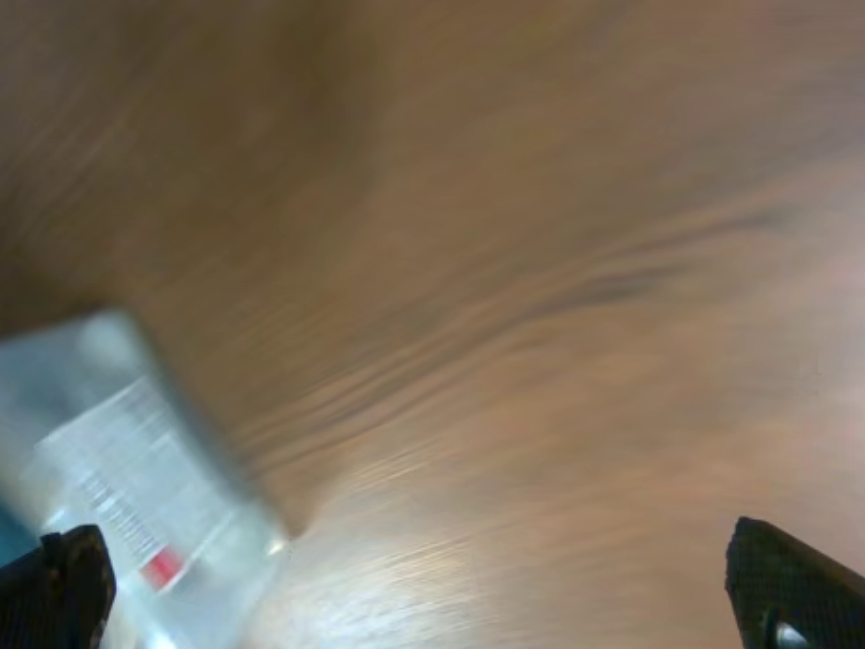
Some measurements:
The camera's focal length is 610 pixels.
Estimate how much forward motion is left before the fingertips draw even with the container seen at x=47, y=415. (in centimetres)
14.4
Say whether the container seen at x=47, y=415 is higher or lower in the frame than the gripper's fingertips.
higher
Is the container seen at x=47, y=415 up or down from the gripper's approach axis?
down
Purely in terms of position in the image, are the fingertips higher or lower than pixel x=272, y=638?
higher
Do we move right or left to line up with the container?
left
